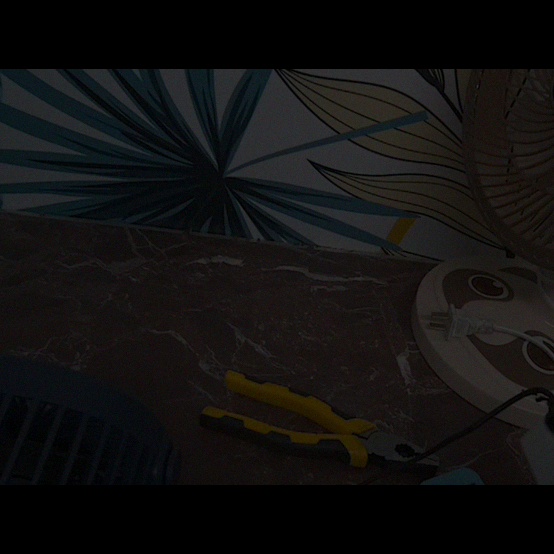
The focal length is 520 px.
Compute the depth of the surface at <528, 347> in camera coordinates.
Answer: 0.432 m
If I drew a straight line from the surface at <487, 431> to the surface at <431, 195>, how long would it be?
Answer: 0.268 m
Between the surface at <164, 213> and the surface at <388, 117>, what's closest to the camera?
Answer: the surface at <388, 117>
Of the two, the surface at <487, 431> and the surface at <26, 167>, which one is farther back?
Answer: the surface at <26, 167>
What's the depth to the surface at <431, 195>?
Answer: 0.572 m
